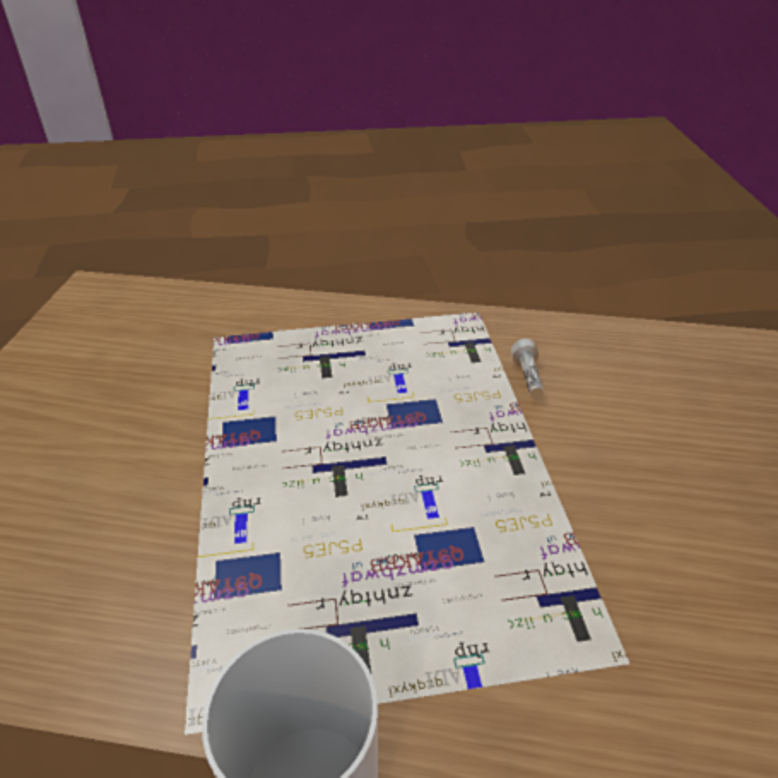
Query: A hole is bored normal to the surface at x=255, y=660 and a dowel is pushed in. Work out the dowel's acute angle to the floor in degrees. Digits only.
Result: 1
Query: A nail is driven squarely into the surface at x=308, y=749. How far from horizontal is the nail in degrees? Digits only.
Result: 90
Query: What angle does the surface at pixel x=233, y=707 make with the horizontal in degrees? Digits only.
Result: 89
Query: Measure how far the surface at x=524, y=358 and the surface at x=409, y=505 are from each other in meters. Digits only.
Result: 0.15
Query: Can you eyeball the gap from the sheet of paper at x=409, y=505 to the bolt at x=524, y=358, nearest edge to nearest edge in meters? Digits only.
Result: 0.01
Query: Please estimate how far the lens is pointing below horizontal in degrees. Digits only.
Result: 42
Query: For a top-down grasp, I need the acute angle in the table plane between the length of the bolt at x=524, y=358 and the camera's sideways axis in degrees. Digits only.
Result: 88
